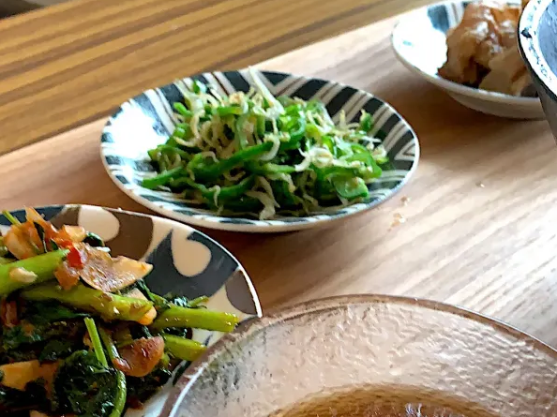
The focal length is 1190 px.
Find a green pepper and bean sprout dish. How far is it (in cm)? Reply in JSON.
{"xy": [264, 155], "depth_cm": 45.7}
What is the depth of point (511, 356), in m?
0.325
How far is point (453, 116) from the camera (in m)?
0.511
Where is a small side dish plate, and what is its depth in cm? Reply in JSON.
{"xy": [159, 124], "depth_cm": 47.6}
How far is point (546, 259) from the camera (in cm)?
42.3
